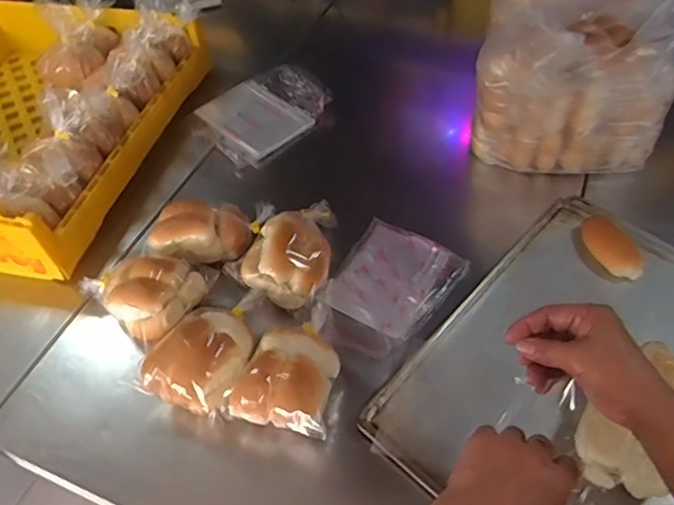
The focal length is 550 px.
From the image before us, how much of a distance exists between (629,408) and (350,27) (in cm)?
118.5

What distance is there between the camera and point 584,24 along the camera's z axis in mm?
757

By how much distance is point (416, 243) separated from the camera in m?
0.768

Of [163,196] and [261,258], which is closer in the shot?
[261,258]

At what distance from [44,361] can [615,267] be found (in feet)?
2.494

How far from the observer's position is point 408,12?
1314mm

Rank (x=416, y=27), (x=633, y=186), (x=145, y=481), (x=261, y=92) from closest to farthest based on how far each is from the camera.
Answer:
(x=145, y=481)
(x=633, y=186)
(x=261, y=92)
(x=416, y=27)

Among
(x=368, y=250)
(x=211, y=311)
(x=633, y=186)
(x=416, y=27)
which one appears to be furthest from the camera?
(x=416, y=27)

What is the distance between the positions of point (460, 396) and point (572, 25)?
0.550 m

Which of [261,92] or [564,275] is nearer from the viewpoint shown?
[564,275]

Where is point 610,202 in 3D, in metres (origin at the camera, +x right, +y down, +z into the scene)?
(0.445, -0.081, 0.868)

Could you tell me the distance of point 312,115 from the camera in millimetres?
979

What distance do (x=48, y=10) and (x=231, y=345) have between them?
74.6 cm

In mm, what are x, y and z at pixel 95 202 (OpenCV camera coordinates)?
(-349, -73, 800)

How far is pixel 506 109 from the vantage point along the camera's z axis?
2.520 feet

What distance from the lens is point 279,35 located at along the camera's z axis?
1397mm

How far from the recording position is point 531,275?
0.735 metres

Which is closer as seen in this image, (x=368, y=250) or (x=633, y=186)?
(x=368, y=250)

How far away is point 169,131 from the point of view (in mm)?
1008

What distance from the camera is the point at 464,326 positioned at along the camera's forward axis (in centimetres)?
68.7

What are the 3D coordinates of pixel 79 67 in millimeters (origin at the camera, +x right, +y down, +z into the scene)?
(-472, -341, 1002)

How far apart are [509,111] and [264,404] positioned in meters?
0.520

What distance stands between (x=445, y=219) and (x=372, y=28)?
555mm
